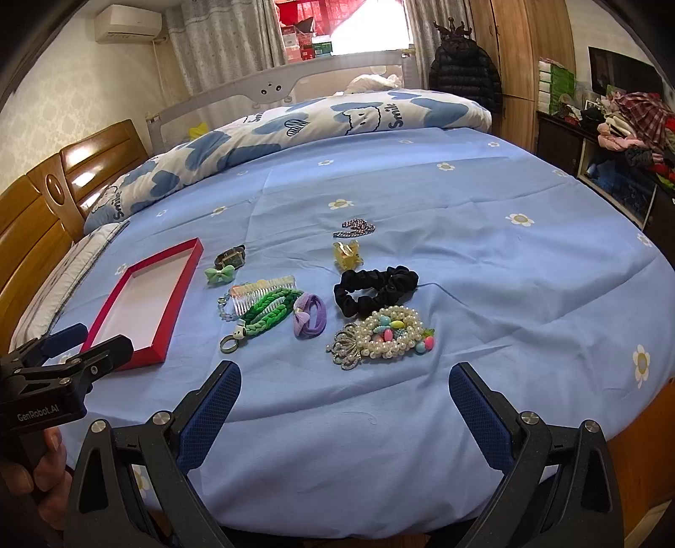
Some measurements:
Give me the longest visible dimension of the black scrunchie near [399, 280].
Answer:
8.2 cm
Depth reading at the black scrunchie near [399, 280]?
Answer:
25.7 cm
